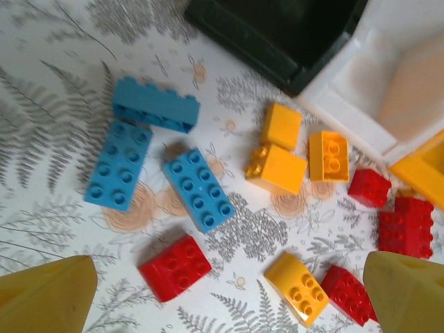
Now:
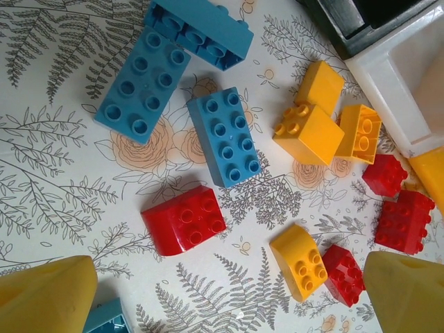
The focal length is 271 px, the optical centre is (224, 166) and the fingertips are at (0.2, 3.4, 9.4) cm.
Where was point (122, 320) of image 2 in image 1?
out of view
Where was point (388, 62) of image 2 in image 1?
[331, 91]
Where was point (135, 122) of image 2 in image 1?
[115, 196]
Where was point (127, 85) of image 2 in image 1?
[105, 168]
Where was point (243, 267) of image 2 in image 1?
[242, 301]
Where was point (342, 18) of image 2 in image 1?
[279, 67]
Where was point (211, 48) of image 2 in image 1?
[170, 121]
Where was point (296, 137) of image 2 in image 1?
[260, 176]
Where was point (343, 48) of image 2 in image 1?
[289, 90]
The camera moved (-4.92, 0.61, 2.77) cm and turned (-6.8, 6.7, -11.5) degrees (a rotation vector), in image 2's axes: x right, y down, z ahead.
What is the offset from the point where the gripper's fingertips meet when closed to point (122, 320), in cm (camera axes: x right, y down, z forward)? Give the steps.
In image 1: out of view, so can't triangulate
Depth ≈ 16.2 cm
Right of the camera = (x − centre x) × depth / focal length = (122 − 224) × 16.2 / 271 = -6.1 cm
Down from the camera = (y − centre y) × depth / focal length = (320 − 166) × 16.2 / 271 = 9.2 cm
Offset = (right, down, depth) − fingertips = (-6.1, 9.2, 16.2) − (0.2, 3.4, 9.4) = (-6.3, 5.8, 6.8) cm
If I closed now, would that point be between the fingertips? no
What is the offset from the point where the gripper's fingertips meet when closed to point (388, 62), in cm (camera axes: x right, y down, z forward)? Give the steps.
In image 1: (331, 91)
Lens distortion: small
Corrected for the turn = (331, 91) rotated by (6.8, -6.7, 11.5) degrees = (315, 79)
Shift in x = 315 − 388 = -73 px
Pixels from centre = 315 − 224 = 91 px
Depth = (focal length × move right − pixels from centre × move ahead) / shift = (271 × (-4.92) − 91 × 2.77) / (-73) = (-1333.32 − 252.07) / (-73) = -1585.39 / (-73) = 21.7 cm
Right of the camera ≈ 13.4 cm
Down from the camera ≈ -8.5 cm
Offset = (right, down, depth) − fingertips = (13.4, -8.5, 21.7) − (0.2, 3.4, 9.4) = (13.2, -11.9, 12.3) cm
If I closed now, would that point be between the fingertips? no
